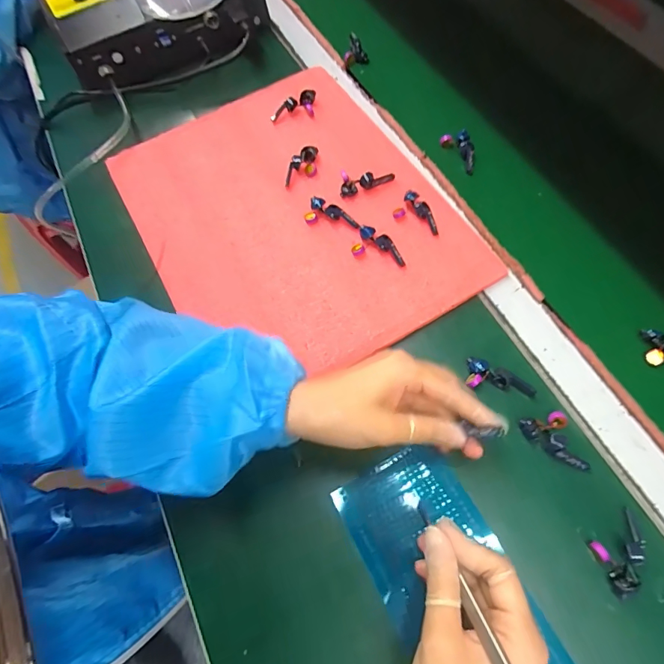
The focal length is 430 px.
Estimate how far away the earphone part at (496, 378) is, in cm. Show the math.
Opposite edges: (465, 379), (535, 391)
Physical size ≈ 5.5 cm
Size in the image = √((535 − 465)² + (391 − 379)²) = 71 px
Depth = focal length × physical size / size in the image = 430 × 5.5 / 71 = 33.3 cm
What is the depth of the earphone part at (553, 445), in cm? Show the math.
Opposite edges: (553, 411), (582, 472)
Physical size ≈ 4.9 cm
Size in the image = √((582 − 553)² + (472 − 411)²) = 68 px
Depth = focal length × physical size / size in the image = 430 × 4.9 / 68 = 31.0 cm
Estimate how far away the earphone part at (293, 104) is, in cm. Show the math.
Opposite edges: (270, 117), (314, 109)
Physical size ≈ 4.8 cm
Size in the image = √((314 − 270)² + (117 − 109)²) = 45 px
Depth = focal length × physical size / size in the image = 430 × 4.8 / 45 = 45.9 cm
